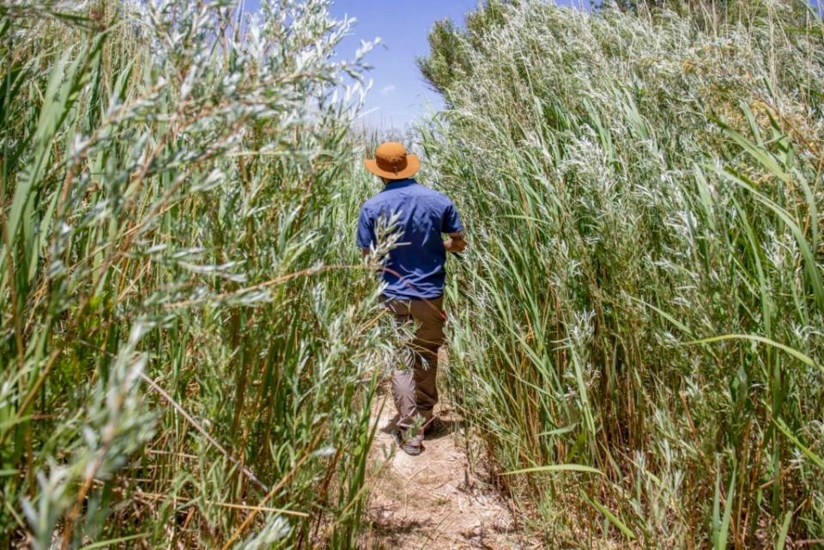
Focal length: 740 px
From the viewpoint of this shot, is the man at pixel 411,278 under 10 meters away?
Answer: yep
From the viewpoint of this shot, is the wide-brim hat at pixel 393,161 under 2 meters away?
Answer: nope
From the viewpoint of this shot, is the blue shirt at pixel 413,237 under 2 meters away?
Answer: nope
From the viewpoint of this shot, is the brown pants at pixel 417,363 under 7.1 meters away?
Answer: yep
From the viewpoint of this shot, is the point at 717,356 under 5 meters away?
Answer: yep
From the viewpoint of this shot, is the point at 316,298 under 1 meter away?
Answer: nope
